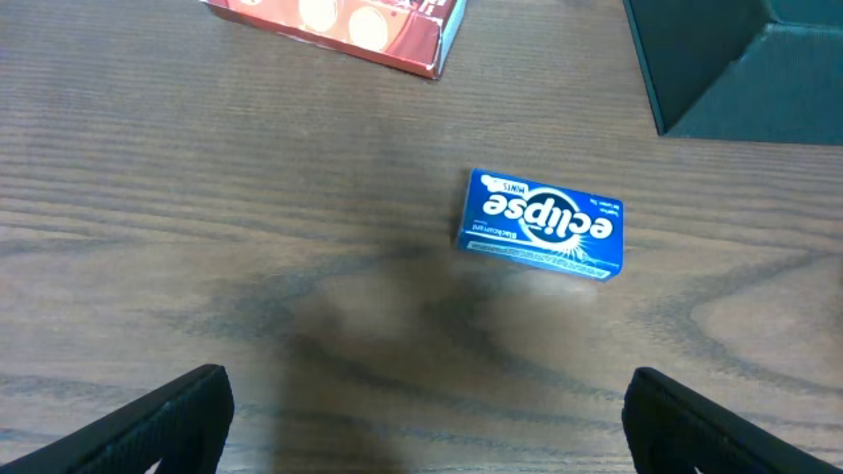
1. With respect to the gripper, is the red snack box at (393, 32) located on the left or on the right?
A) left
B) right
A
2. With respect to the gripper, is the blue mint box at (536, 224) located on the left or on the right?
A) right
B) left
A
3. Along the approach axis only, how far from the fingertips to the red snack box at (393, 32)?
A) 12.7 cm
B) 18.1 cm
B
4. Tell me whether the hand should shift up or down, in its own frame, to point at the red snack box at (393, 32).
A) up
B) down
A
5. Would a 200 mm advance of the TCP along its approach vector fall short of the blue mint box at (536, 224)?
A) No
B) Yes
A
